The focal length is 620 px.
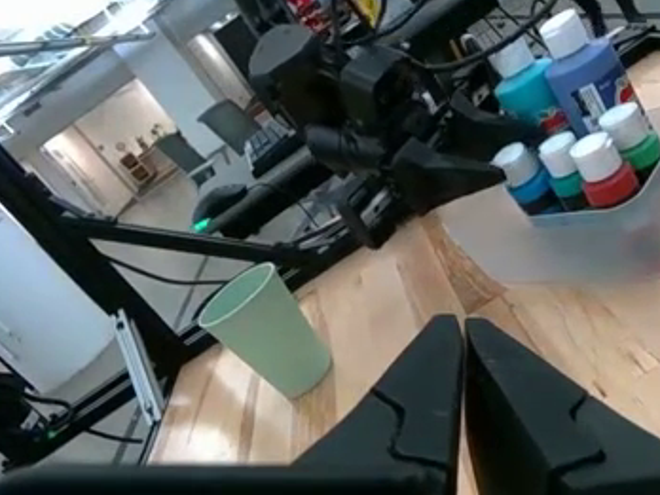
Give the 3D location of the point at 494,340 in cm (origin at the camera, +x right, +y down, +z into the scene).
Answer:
(2.5, 1.4, 9.1)

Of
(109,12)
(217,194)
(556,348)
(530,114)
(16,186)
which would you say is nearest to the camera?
(556,348)

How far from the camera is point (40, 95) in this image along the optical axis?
4537 mm

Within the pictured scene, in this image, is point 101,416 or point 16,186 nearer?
point 16,186

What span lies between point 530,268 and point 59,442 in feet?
2.33

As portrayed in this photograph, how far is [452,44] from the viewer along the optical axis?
114.2 cm

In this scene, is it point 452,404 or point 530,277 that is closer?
point 452,404

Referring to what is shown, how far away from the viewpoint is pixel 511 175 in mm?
429

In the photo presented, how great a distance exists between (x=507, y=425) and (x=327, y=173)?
3.597 ft

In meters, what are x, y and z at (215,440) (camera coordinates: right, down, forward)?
(-0.107, 0.184, 0.607)

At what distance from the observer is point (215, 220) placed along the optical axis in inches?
45.42

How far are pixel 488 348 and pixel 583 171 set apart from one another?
1.071 ft

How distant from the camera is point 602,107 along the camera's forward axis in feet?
1.31

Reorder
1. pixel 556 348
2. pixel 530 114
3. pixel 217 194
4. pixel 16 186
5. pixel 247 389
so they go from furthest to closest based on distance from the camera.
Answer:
pixel 217 194
pixel 16 186
pixel 247 389
pixel 530 114
pixel 556 348

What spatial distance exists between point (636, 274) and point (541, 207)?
8.1cm

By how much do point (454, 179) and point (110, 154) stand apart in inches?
183.30

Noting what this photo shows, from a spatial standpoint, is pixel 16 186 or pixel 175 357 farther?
pixel 175 357

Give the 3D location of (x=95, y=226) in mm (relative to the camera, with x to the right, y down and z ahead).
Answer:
(-277, -26, 775)

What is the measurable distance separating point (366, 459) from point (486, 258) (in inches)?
18.32

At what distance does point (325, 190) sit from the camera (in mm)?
1133

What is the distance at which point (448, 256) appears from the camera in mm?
609

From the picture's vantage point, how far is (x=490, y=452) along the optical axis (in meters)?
0.08

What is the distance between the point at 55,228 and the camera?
767mm
